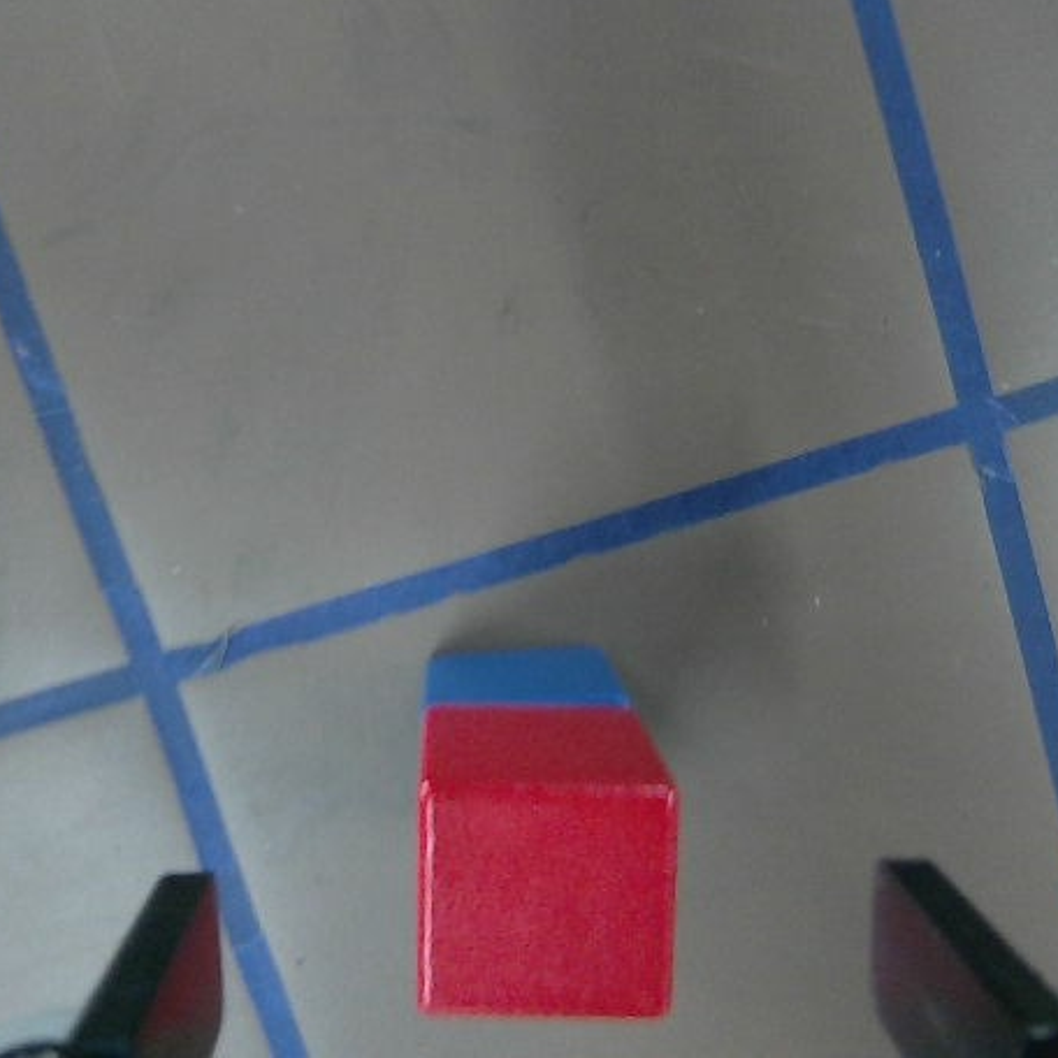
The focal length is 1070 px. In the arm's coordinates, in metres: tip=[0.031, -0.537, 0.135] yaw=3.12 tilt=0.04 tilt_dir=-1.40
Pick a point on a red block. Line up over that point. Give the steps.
Red block: pixel (544, 801)
Where the gripper would land: (527, 807)
Error right in the picture ≈ 0.003 m
Error up in the picture ≈ 0.001 m
Picture right, in the arm's axes = (cos(yaw), sin(yaw)) = (cos(3.12), sin(3.12)) = (-1.000, 0.022)
Picture up, in the arm's axes = (-sin(yaw), cos(yaw)) = (-0.022, -1.000)
Move = error right * picture right + error up * picture up = 0.003 * (-1.000, 0.022) + 0.001 * (-0.022, -1.000) = (-0.003, -0.001) m
New position = tip + move = (0.031, -0.537) + (-0.003, -0.001) = (0.028, -0.538) m
Distance to move = sqrt((-0.003)^2 + (-0.001)^2) = 0.003 m
Lined up before the move (within 0.02 m)? 0.003 < 0.02, so yes
